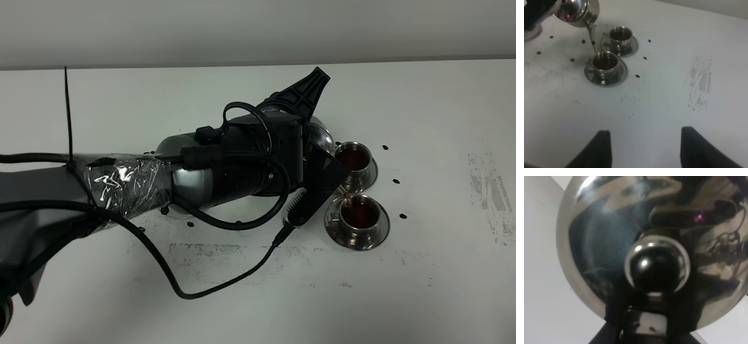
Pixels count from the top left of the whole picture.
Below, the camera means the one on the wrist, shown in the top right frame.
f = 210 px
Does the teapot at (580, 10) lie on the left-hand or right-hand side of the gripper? left
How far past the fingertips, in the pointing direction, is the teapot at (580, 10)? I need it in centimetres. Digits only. 28.8
